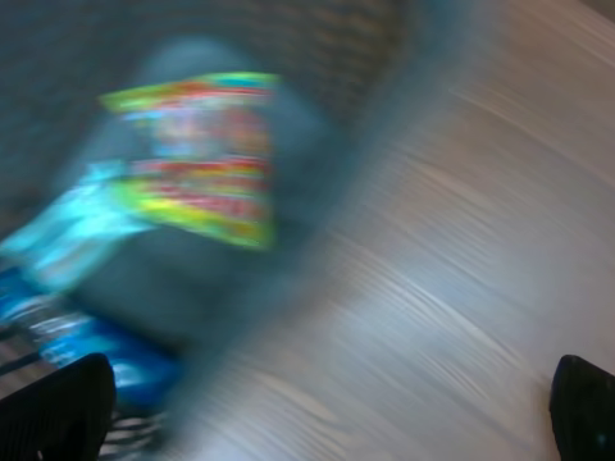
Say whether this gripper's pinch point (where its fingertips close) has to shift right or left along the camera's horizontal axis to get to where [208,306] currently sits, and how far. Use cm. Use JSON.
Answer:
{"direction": "left", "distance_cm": 10.2}

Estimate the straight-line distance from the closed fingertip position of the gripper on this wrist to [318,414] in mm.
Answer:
374

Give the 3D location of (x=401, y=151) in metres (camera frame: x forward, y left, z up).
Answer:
(0.459, -0.105, 0.088)

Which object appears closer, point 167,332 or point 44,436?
point 44,436

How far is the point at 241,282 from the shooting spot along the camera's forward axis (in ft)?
1.37

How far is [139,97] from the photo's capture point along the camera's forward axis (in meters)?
0.44

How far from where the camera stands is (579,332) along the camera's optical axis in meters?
0.43

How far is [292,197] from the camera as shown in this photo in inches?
16.67

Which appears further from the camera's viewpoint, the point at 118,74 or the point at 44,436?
the point at 118,74

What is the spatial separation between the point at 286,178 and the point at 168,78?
0.539 ft

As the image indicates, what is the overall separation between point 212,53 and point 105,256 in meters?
0.24

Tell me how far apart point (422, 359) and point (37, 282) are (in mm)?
388

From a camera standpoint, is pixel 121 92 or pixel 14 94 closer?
pixel 14 94

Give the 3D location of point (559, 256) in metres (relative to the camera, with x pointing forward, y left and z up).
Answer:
(0.440, -0.276, -0.029)

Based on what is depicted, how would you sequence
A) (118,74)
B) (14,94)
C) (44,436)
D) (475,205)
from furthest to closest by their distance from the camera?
(475,205) > (118,74) > (14,94) > (44,436)

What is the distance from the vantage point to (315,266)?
1.476ft

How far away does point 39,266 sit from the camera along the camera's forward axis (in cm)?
40.2

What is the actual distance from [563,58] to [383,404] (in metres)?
0.44

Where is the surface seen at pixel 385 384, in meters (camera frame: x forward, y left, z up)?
(0.434, -0.082, -0.163)

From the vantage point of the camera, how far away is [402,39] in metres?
0.47

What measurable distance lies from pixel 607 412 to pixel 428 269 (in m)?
0.39

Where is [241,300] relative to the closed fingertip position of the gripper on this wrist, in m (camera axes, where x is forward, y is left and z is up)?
(0.329, 0.070, -0.036)

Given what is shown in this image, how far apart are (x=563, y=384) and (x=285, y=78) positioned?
414mm

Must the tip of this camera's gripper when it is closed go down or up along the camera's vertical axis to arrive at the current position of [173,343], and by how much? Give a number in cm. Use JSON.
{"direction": "down", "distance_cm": 7.8}

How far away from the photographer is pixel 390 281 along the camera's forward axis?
44.5cm

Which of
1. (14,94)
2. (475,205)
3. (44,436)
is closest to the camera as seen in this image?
(44,436)

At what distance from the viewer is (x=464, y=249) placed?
44.5cm
